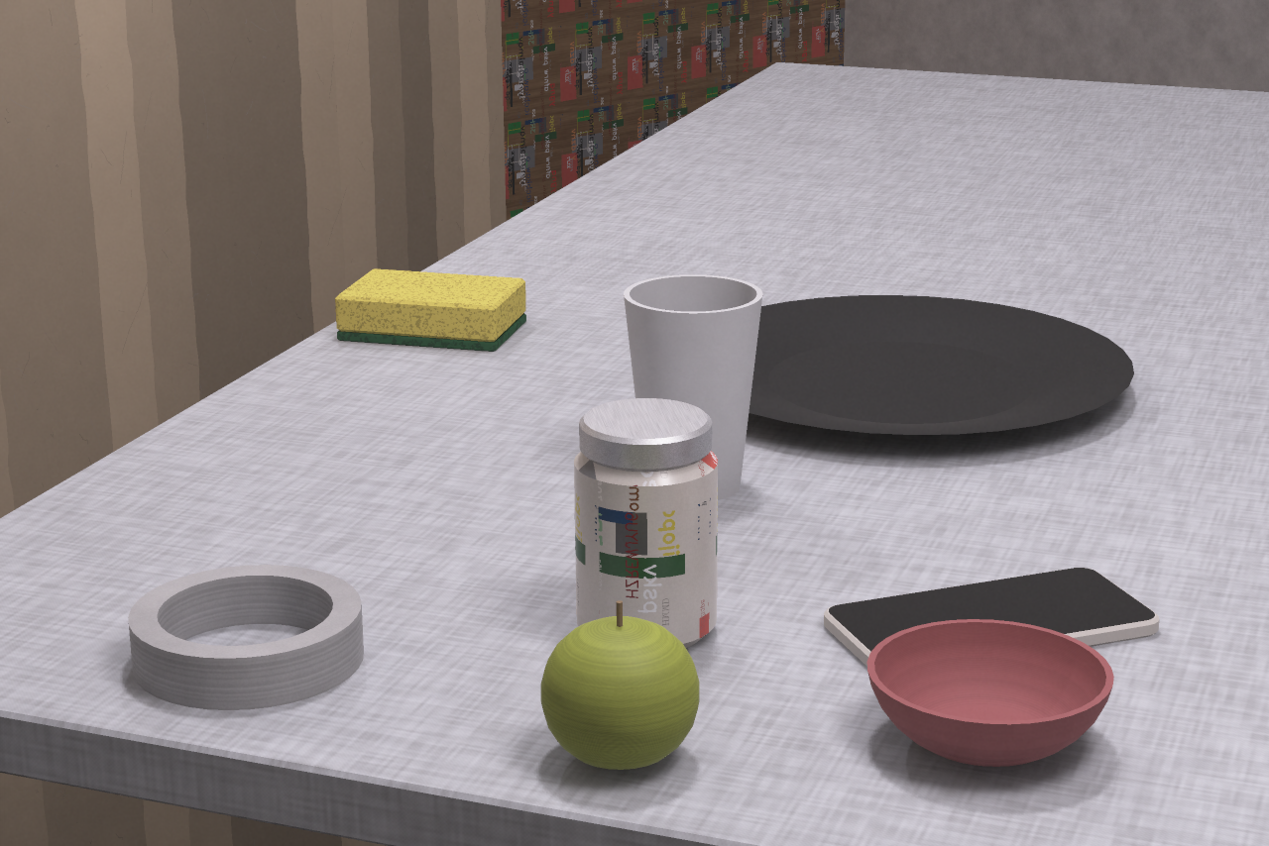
How far back from the lens is the jar at (647,515), in cm?
99.7 centimetres

What's the z-distance of the phone at (1014,598) from the camera, in cm?
106.0 centimetres

is the spot at pixel (1037,663) closer than 200 centimetres to the camera
Yes

How far does the camera sit from the sponge at (431,309), in cm?
144.7 centimetres

Tell me the distance from the viewpoint to the spot at pixel (651,420). Use cm.
101.3 centimetres

